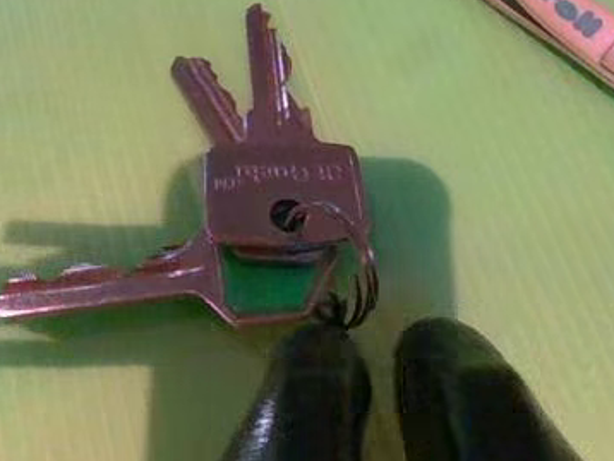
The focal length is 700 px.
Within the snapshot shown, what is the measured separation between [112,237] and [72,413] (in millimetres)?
30

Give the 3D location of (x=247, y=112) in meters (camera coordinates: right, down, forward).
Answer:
(-0.011, -0.021, 0.128)

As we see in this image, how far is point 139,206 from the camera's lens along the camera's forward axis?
123 mm

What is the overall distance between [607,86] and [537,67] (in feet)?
0.048

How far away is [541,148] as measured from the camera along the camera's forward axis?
0.437 feet

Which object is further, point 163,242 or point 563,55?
point 563,55

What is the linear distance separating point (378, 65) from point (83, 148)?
5.8 cm

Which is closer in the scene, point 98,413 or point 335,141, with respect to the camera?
point 98,413

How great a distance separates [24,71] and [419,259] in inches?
3.20

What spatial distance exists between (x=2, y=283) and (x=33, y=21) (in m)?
0.054

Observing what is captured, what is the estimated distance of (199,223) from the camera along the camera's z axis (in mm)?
121

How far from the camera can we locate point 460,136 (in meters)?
0.133

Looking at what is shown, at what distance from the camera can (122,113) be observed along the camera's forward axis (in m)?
0.131

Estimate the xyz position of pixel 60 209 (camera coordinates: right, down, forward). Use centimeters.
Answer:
(-4.2, -0.3, 12.2)

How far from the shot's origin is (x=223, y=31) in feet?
0.459

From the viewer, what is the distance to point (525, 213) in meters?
0.128

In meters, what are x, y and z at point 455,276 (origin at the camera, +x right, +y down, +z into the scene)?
(0.026, 0.008, 0.122)

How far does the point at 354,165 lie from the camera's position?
4.64 inches

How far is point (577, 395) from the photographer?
11.5 centimetres

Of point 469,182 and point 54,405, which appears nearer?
point 54,405

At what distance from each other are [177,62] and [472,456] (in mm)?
93
